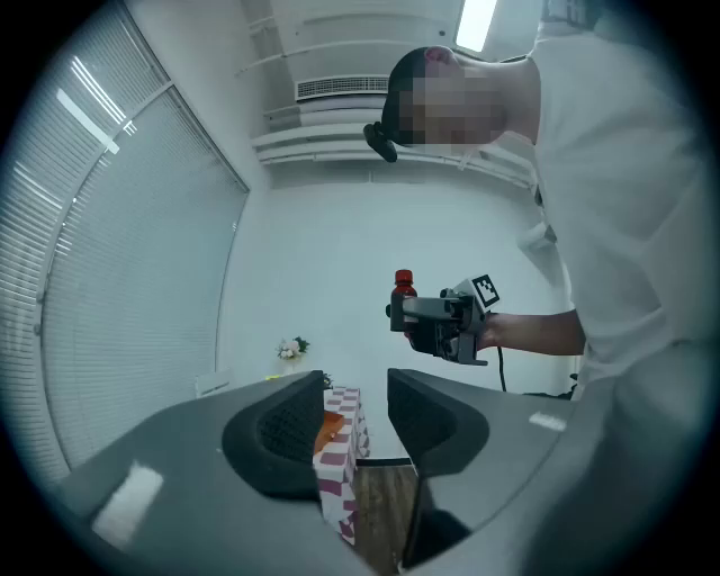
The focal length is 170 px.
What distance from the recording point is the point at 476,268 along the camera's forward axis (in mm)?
1356

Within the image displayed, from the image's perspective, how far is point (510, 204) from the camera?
1543 mm

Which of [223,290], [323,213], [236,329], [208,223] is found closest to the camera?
[208,223]

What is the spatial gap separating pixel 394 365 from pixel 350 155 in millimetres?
1797

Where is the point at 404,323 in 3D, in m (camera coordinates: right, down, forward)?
(0.069, 0.058, 0.263)

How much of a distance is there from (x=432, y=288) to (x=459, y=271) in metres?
0.311

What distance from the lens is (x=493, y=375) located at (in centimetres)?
115.0

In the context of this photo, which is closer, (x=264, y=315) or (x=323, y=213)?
(x=264, y=315)

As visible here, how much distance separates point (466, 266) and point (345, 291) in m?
1.073

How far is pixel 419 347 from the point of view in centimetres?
28.6

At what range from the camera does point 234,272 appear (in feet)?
3.790

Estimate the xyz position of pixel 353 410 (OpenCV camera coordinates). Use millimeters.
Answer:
(-41, 710, 857)

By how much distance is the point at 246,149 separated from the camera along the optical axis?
1034 mm

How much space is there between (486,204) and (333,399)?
7.656 feet

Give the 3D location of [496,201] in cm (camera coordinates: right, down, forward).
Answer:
(156.9, -99.1, 153.5)

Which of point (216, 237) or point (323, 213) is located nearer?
point (216, 237)

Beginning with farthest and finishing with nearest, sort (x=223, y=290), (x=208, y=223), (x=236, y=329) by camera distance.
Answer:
(x=236, y=329)
(x=223, y=290)
(x=208, y=223)

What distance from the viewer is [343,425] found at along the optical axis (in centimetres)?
69.6

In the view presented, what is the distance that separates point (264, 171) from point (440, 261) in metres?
1.879

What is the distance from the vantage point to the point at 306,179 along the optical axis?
5.111 ft

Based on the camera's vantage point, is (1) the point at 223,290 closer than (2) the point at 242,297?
Yes

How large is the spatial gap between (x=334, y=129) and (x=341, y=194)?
0.576 metres

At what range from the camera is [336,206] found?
4.842 feet
